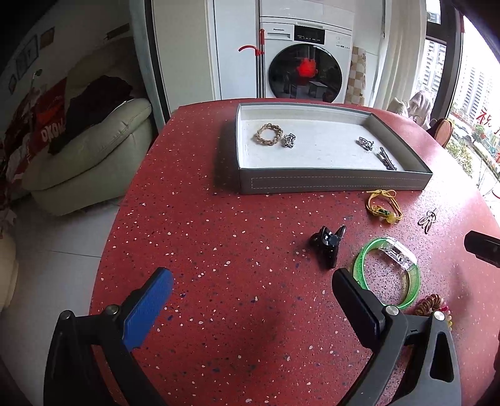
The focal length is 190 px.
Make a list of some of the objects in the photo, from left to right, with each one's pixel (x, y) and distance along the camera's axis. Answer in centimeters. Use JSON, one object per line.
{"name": "beaded brown bracelet", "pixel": [278, 132], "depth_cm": 28.7}
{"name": "silver hair clip", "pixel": [287, 140], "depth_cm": 26.7}
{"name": "black hair claw clip", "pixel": [326, 243], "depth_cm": 15.4}
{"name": "gray rectangular tray", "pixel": [336, 148], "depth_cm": 27.0}
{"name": "silver hair clip", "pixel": [367, 145], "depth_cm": 27.1}
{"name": "silver hair clip", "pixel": [384, 158], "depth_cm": 24.8}
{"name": "yellow cord bracelet", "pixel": [392, 218], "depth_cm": 17.6}
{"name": "green bracelet watch", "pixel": [394, 249], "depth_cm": 14.9}

